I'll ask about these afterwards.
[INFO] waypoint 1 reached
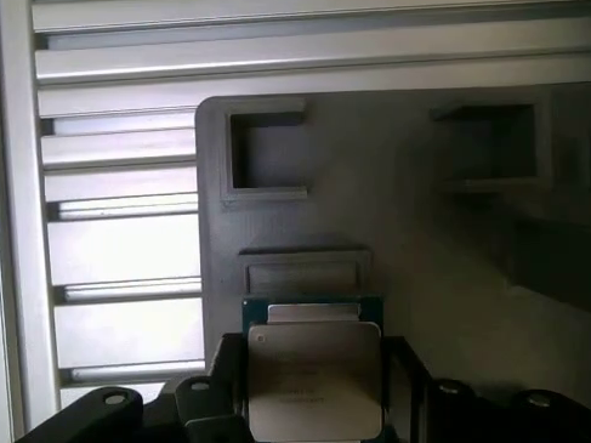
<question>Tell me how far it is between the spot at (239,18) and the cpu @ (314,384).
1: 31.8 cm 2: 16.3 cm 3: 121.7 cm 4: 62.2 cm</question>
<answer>2: 16.3 cm</answer>
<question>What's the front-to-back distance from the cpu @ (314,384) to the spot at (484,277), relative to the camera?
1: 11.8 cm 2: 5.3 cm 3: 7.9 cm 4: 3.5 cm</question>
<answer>3: 7.9 cm</answer>
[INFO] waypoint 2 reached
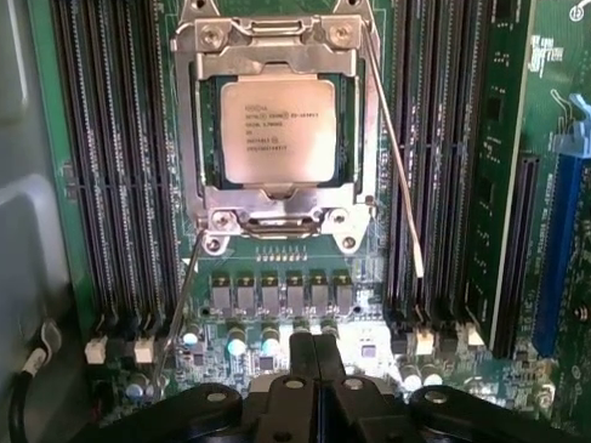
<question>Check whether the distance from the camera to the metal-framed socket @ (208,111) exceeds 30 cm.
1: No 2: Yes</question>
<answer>1: No</answer>
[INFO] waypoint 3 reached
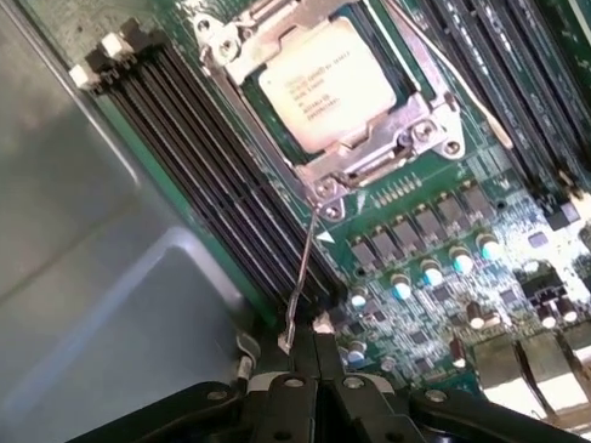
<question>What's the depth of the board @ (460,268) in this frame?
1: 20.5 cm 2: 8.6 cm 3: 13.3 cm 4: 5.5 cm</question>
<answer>1: 20.5 cm</answer>
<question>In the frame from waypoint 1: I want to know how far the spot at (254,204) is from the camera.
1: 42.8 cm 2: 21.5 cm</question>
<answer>2: 21.5 cm</answer>
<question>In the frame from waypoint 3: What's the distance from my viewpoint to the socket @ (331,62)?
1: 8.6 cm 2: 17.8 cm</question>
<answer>2: 17.8 cm</answer>
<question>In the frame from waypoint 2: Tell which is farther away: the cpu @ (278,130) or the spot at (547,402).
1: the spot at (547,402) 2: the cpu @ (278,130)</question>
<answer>1: the spot at (547,402)</answer>
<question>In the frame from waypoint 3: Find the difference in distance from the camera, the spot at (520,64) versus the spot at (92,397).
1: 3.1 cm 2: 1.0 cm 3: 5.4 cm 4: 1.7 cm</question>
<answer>1: 3.1 cm</answer>
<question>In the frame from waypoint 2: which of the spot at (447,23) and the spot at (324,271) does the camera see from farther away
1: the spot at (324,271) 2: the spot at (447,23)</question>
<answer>1: the spot at (324,271)</answer>
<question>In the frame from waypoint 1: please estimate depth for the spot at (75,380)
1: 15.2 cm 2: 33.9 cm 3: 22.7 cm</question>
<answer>3: 22.7 cm</answer>
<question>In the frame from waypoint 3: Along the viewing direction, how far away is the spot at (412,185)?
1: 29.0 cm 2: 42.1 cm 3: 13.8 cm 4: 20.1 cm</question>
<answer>4: 20.1 cm</answer>
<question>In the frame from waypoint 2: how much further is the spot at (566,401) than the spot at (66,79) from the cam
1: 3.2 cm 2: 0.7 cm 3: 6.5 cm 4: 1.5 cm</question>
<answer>1: 3.2 cm</answer>
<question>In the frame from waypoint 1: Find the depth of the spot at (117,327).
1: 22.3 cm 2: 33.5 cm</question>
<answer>1: 22.3 cm</answer>
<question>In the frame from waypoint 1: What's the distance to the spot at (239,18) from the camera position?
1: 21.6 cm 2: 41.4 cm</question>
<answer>1: 21.6 cm</answer>
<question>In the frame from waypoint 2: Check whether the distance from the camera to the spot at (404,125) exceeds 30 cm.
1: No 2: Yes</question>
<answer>1: No</answer>
